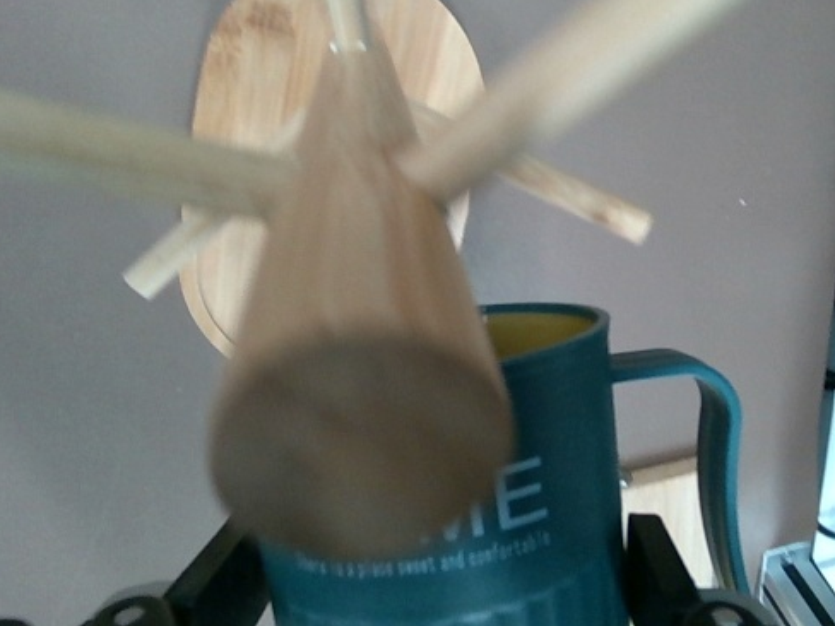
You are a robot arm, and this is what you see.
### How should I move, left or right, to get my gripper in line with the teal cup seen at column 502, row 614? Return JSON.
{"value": "right"}

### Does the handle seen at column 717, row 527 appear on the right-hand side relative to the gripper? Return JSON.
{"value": true}

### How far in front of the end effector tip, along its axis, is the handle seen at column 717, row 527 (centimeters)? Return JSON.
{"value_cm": 2.0}

